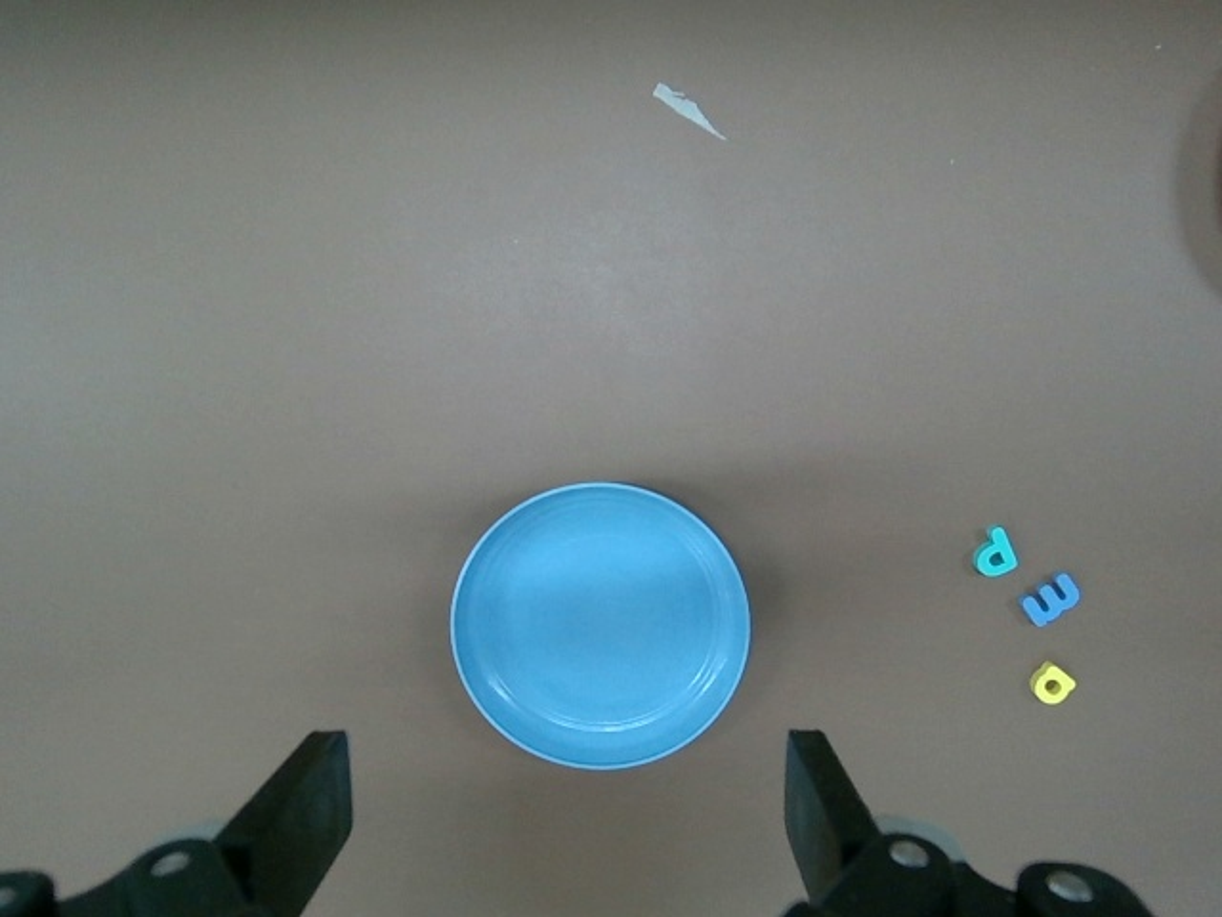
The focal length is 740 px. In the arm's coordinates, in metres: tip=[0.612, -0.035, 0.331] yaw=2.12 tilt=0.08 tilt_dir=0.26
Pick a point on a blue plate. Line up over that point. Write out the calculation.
Blue plate: at (600, 621)
Where the gripper would land: (612, 485)
Gap right in the picture ≈ -0.010 m
Gap up in the picture ≈ -0.098 m
Picture right, in the arm's axes = (cos(yaw), sin(yaw)) = (cos(2.12), sin(2.12)) = (-0.522, 0.853)
Picture up, in the arm's axes = (-sin(yaw), cos(yaw)) = (-0.853, -0.522)
Move = gap right * picture right + gap up * picture up = -0.010 * (-0.522, 0.853) + (-0.098) * (-0.853, -0.522) = (0.089, 0.043) m
Goal = tip + move = (0.612, -0.035) + (0.089, 0.043) = (0.701, 0.008) m
Length of the move = sqrt(0.089^2 + 0.043^2) = 0.099 m
Already lined up (within 0.02 m)? 0.099 >= 0.02, so no
